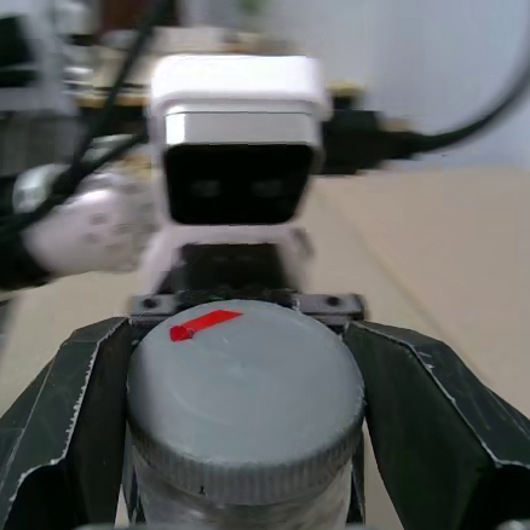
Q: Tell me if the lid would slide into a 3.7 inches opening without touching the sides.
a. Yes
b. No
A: a
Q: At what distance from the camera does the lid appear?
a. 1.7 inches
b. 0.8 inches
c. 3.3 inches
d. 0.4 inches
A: c
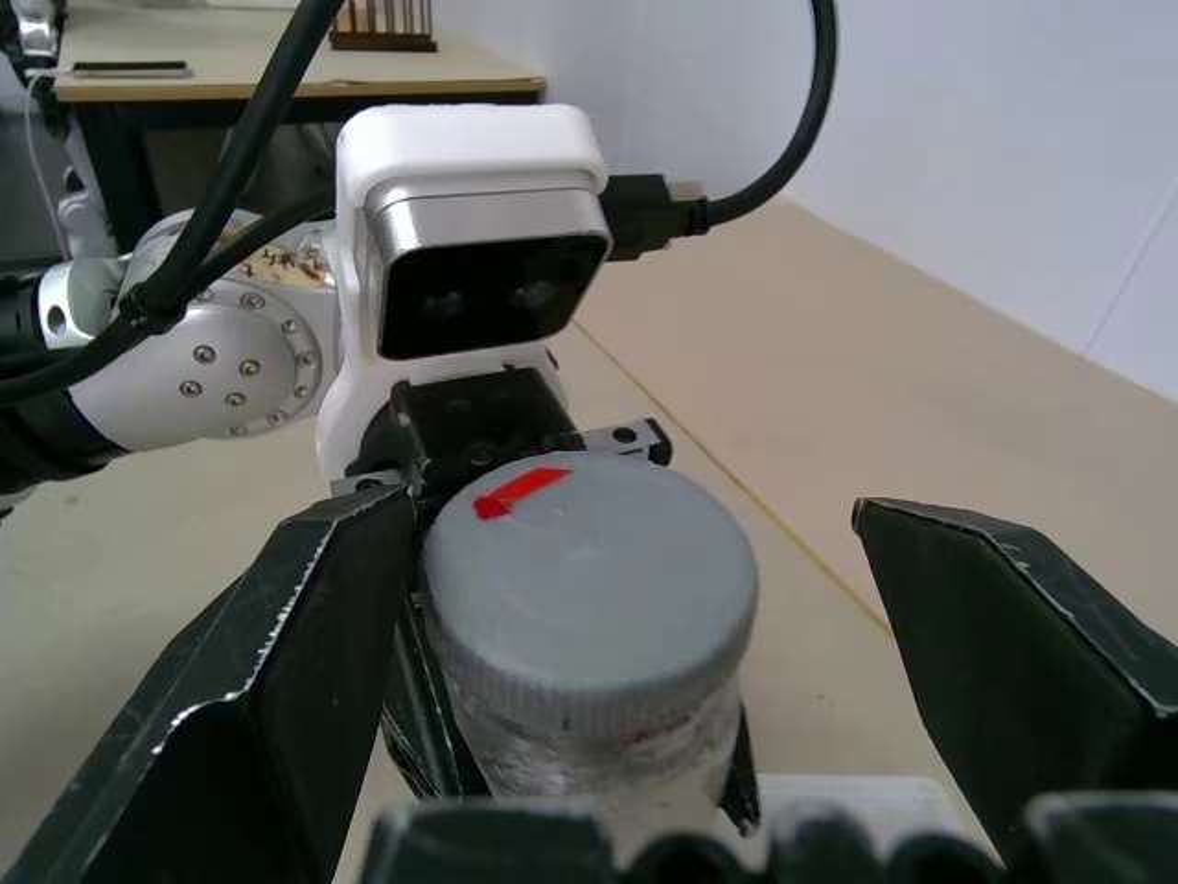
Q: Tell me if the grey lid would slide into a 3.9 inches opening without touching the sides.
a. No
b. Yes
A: b
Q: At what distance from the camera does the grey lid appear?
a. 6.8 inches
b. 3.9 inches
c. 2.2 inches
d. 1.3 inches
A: b
